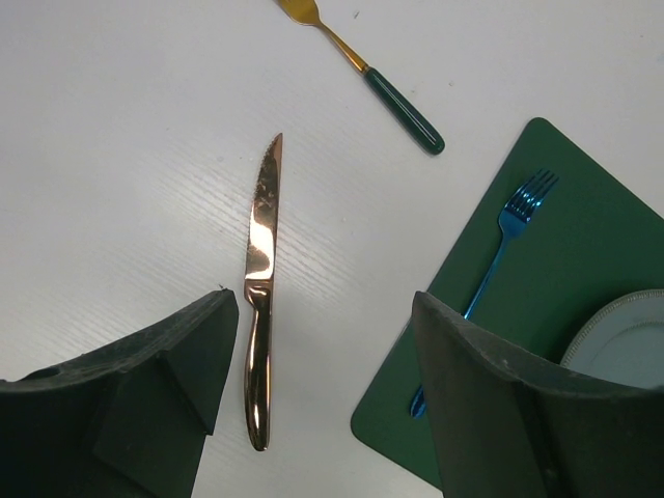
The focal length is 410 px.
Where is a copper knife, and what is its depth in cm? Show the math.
Position in the image: (261, 248)
Edges: (253, 446), (266, 154)
Span in pixels = sqrt((266 - 253)^2 + (446 - 154)^2) = 292 px
True span ≈ 19.9 cm
Distance = focal length * true span / span in pixels = 410 * 19.9 / 292 = 27.9 cm
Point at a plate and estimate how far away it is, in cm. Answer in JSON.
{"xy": [616, 348], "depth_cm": 32.9}
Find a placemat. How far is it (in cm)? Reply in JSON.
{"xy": [588, 249], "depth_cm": 34.0}
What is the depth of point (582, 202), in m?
0.341
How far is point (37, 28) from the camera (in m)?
0.259
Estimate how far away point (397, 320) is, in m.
0.300
